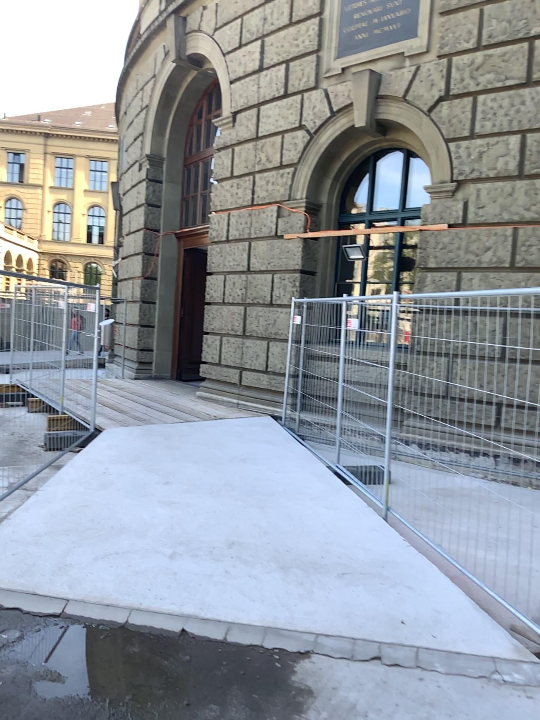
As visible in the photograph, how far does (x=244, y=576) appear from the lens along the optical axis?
383 cm

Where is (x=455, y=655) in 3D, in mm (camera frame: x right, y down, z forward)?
(976, 1586, 3129)

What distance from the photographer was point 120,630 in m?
3.21

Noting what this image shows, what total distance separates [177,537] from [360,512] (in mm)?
1572

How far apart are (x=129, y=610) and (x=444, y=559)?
7.43 ft

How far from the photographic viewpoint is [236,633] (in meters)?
3.24

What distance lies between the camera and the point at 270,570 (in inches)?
154

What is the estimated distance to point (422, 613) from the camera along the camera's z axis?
138 inches

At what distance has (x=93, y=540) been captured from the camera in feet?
13.8

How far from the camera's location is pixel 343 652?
3111mm

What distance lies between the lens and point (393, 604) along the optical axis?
3574 mm

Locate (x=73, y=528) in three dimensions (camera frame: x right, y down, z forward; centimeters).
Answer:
(-143, 129, 438)

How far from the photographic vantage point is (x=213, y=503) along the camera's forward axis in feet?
16.3

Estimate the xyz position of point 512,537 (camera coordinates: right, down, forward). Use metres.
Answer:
(1.89, 1.44, 4.65)
